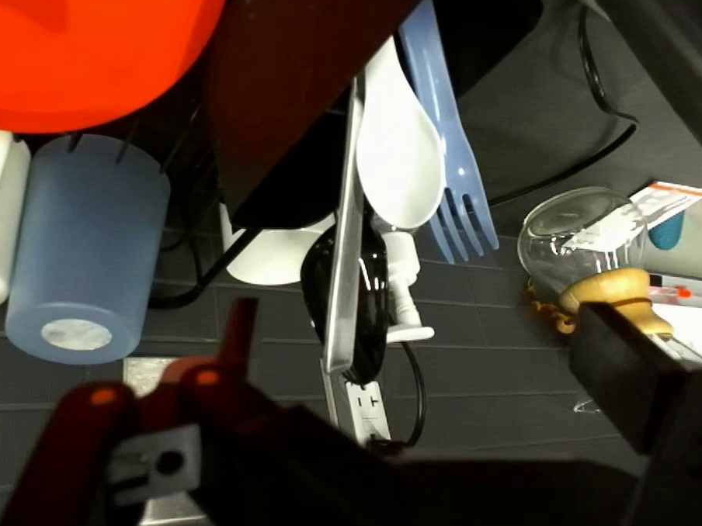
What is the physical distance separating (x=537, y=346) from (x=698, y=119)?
374 mm

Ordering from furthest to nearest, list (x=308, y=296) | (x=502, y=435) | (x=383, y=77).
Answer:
(x=502, y=435), (x=308, y=296), (x=383, y=77)

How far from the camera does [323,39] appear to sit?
20.4 cm

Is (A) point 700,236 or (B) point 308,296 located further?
(A) point 700,236

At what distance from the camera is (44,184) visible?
317 mm

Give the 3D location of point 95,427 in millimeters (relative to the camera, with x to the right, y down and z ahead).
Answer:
(-43, 28, 94)

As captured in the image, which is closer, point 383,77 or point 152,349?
point 383,77

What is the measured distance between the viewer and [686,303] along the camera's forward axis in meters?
1.155

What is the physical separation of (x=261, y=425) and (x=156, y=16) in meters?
0.221

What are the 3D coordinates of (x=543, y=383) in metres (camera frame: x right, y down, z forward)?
(0.201, 0.126, 0.612)

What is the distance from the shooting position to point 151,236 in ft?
1.138

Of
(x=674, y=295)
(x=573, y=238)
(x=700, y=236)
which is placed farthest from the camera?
(x=700, y=236)

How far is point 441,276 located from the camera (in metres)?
0.601

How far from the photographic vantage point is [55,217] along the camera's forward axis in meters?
0.306

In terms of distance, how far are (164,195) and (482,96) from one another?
26.0 centimetres

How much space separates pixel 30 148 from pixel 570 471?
1.138 feet

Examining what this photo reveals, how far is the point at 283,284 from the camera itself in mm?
484

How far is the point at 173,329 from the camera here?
41.2cm

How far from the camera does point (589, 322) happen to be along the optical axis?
0.156 meters

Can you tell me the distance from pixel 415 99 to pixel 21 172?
0.770 ft

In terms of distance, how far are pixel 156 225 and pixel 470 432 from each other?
1.129 feet

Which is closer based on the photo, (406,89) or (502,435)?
(406,89)

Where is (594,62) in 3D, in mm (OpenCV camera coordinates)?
(179, -148, 432)
